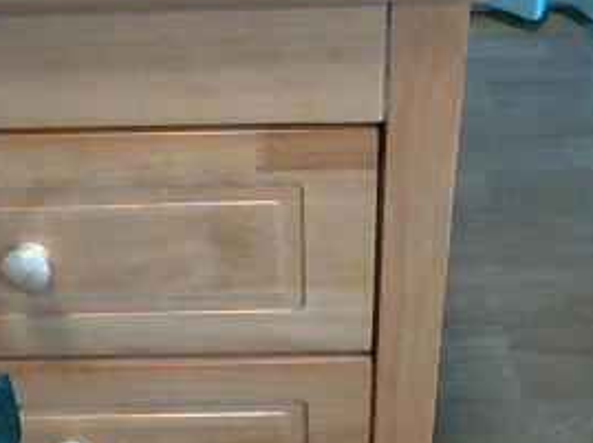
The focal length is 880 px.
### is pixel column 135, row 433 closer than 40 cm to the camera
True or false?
false

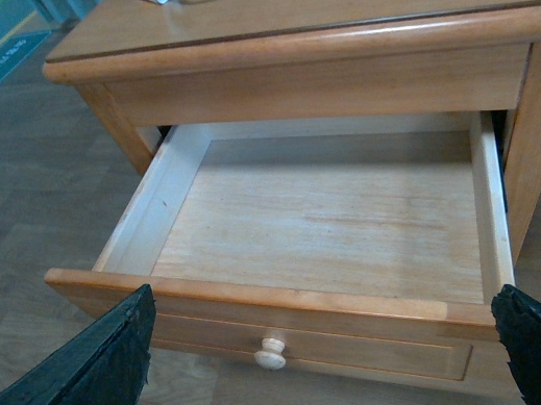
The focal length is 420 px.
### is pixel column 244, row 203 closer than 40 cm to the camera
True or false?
false

